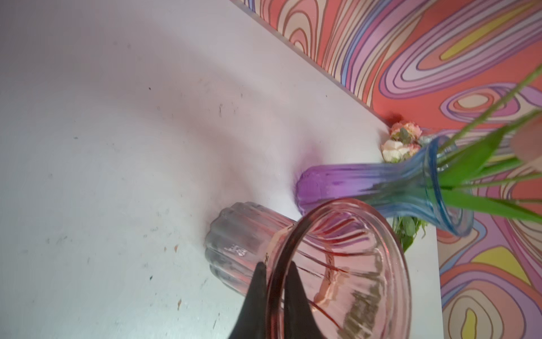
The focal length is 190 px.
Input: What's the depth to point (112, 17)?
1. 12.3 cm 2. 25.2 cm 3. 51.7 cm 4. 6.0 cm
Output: 2
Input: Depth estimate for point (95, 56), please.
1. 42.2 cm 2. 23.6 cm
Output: 2
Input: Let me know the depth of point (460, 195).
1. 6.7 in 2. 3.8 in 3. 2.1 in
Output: 1
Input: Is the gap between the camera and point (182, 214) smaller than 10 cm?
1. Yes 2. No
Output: 2
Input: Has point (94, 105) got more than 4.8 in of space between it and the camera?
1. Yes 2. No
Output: 1
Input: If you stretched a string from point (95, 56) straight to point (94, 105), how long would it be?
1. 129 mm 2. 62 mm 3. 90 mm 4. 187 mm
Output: 2
